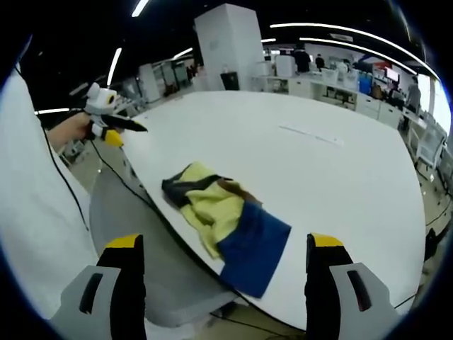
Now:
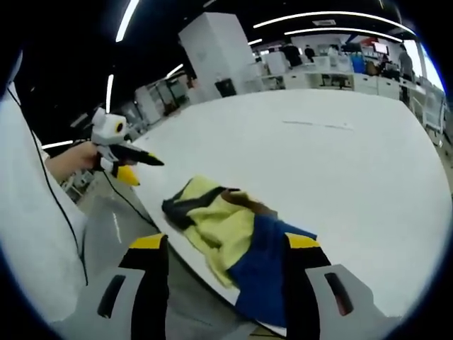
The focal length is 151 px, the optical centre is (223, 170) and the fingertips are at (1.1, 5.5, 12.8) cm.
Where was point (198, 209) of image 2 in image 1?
[195, 191]
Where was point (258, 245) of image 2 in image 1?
[244, 226]
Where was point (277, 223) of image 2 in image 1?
[262, 211]
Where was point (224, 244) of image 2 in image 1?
[216, 223]
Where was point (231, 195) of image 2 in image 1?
[226, 183]
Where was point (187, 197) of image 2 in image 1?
[186, 179]
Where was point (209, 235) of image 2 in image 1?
[203, 214]
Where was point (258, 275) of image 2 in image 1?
[241, 251]
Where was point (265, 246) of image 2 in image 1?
[249, 229]
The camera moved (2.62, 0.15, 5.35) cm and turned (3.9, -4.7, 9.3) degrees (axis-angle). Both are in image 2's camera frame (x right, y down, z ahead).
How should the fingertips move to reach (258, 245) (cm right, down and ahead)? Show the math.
Same point in image 1: (244, 226)
Lens distortion: too large to triangulate
Estimated depth ≈ 20.0 cm
Right of the camera ≈ 5.2 cm
Down from the camera ≈ 11.2 cm
From the fingertips = (right, down, depth) − fingertips = (5.2, 11.2, 20.0) − (1.1, 5.5, 12.8) = (4.1, 5.7, 7.2) cm
Would the fingertips close on that exact spot? no
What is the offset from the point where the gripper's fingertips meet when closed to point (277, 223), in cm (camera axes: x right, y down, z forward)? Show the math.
Same point in image 1: (262, 211)
Lens distortion: small
Without the rotation = (262, 211) rotated by (-3.9, 4.7, -9.3) degrees = (284, 215)
Parallax in y = 215 − 223 = -8 px, too small to triangulate
Estimated depth ≈ 20.9 cm
Right of the camera ≈ 8.2 cm
Down from the camera ≈ 8.1 cm
From the fingertips = (right, down, depth) − fingertips = (8.2, 8.1, 20.9) − (1.1, 5.5, 12.8) = (7.1, 2.6, 8.1) cm
Would the fingertips close on that exact spot? no
